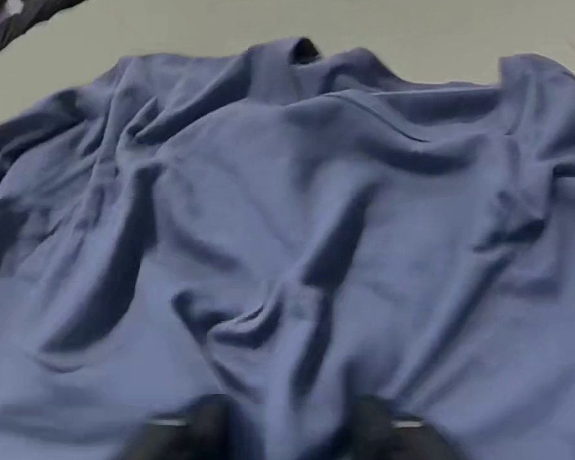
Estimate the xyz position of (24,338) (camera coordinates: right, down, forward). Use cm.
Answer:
(-10.7, 4.3, 11.9)

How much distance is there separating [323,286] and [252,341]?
0.03 m

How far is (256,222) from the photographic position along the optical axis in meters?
0.14

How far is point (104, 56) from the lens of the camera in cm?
29.8

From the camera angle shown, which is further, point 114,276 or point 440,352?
point 114,276

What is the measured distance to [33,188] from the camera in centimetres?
17.0

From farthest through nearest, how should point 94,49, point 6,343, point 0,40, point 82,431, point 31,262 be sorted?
point 0,40, point 94,49, point 31,262, point 6,343, point 82,431

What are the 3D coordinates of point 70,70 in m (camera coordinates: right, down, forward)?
(-0.209, -0.155, 0.292)

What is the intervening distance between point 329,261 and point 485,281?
0.06 metres

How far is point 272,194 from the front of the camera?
143mm

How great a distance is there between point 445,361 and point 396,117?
11.4 centimetres

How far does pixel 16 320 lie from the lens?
0.13 m

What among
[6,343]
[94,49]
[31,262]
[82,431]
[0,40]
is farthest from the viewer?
[0,40]

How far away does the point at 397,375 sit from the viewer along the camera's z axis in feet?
0.35

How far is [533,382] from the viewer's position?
3.82 inches

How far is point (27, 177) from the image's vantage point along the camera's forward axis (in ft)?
0.57

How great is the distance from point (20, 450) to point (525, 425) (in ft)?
0.58

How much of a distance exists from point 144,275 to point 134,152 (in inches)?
2.78

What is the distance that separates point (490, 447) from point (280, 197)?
0.12m

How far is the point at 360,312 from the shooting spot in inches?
4.67

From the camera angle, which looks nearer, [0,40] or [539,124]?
[539,124]

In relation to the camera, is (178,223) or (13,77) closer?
(178,223)

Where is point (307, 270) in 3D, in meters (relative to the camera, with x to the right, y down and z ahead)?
(0.007, 0.014, 0.124)
